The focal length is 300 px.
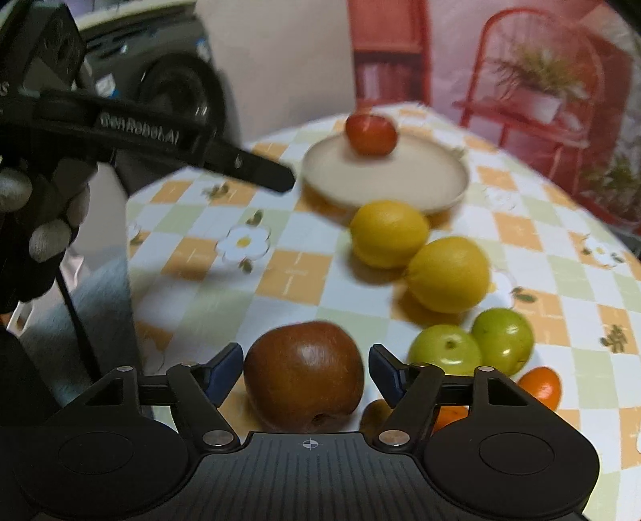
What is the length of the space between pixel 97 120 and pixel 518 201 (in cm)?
41.5

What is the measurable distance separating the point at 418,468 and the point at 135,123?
140mm

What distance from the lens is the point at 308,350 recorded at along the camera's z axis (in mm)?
121

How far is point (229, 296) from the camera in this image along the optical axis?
0.838 ft

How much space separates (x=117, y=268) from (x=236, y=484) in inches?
13.40

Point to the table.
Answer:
(289, 277)

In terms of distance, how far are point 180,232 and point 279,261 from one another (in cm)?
13.8

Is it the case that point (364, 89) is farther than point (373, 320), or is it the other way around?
point (364, 89)

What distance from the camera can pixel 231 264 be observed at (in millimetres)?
279

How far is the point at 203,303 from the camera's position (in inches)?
9.94

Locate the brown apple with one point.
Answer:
(303, 375)

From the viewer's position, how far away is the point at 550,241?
25.5 cm

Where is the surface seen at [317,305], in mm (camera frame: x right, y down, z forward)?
(8, 21, 238)

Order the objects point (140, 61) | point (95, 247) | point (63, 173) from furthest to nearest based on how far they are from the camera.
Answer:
point (95, 247), point (140, 61), point (63, 173)

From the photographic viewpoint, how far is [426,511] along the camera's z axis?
3.5 centimetres

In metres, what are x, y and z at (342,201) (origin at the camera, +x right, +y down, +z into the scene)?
(0.034, -0.077, 0.283)

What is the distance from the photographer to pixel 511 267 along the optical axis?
24.0 centimetres

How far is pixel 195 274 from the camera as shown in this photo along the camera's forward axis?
0.908 feet

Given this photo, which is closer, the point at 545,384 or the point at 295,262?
the point at 545,384
